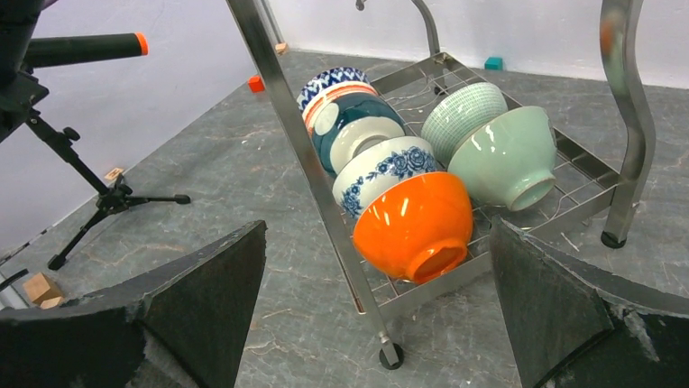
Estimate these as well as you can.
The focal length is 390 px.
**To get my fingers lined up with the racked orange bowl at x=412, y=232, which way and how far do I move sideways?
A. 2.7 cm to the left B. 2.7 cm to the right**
B

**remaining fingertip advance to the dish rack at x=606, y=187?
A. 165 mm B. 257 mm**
A

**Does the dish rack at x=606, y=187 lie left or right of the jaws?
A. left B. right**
B

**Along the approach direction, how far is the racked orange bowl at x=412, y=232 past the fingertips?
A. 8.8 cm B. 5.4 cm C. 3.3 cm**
A

